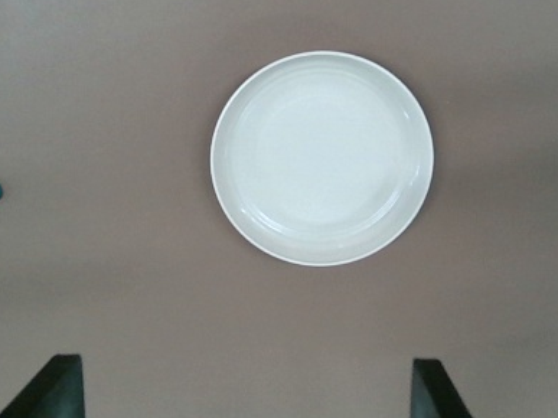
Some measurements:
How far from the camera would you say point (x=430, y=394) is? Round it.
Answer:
Maybe 13 cm.
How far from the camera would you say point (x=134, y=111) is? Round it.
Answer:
Maybe 51 cm.
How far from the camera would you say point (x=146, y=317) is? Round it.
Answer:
Maybe 58 cm.
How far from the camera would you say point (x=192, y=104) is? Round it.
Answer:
Maybe 50 cm.
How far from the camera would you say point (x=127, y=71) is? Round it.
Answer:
Maybe 50 cm.
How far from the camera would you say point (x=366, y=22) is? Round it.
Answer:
Maybe 47 cm.
